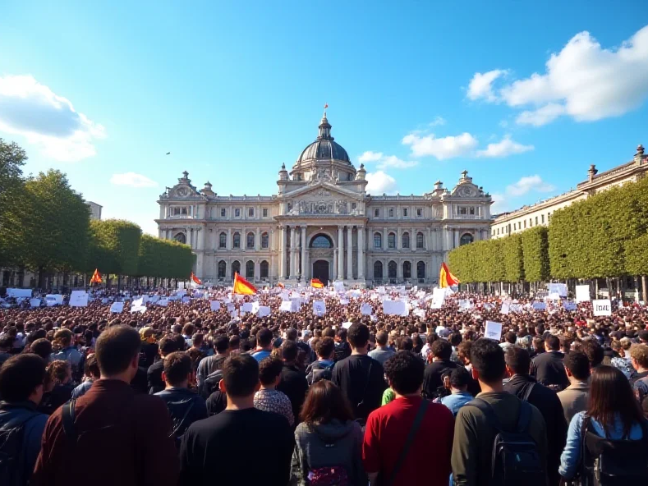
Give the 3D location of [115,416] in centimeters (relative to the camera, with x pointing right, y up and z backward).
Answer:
(-142, -118, -311)

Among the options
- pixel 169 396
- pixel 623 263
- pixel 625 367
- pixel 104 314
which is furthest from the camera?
pixel 623 263

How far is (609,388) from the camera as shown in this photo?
384 cm

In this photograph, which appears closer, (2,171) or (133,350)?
(133,350)

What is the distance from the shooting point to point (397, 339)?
328 inches

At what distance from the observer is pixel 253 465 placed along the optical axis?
334cm

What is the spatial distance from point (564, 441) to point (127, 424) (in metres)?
4.18

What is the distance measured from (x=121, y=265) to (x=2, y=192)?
65.3ft

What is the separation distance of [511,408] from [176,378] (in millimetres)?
3196

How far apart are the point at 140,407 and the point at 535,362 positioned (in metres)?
6.33

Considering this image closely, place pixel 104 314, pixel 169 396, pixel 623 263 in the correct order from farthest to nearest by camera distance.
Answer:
1. pixel 623 263
2. pixel 104 314
3. pixel 169 396

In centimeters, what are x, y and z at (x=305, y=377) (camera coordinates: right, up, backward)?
(-26, -193, -654)

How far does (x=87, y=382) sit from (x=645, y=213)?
1477 inches

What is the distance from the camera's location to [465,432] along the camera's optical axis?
11.9 feet

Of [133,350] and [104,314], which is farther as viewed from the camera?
[104,314]

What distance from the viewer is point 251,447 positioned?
3338 mm

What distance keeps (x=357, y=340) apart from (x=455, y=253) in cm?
6876

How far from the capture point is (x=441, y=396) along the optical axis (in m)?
5.90

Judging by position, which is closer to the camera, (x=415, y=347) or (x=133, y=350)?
(x=133, y=350)

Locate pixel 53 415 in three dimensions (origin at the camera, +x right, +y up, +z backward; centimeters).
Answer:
(-185, -119, -314)

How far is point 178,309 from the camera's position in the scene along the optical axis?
74.8ft

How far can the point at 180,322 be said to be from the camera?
1483 centimetres

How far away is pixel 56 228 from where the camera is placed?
43992mm
